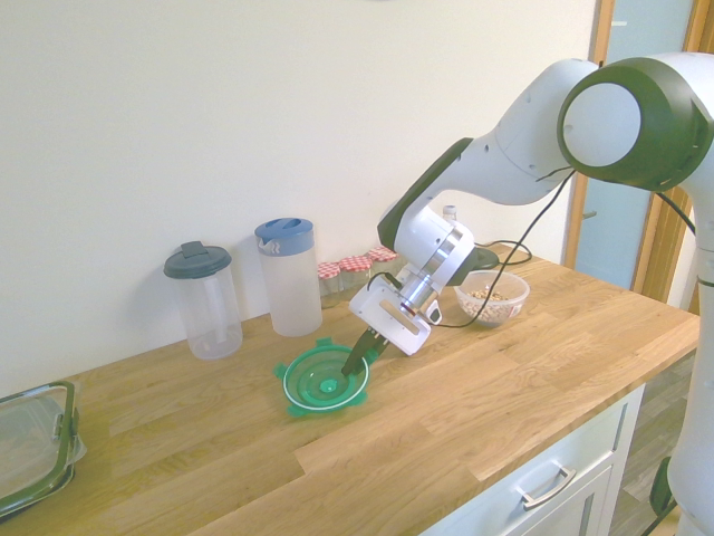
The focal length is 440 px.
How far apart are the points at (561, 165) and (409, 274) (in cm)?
36.4
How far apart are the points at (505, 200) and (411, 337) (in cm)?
37.7
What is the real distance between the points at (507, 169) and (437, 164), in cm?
11.5
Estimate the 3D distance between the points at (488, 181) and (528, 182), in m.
0.05
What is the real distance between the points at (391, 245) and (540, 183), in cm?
28.2
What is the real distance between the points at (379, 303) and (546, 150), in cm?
39.1
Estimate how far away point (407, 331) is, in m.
0.86
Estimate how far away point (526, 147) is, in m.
0.52
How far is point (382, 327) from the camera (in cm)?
81.7
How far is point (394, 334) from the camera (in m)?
0.84
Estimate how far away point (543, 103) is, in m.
0.49
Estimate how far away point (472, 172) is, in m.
0.59
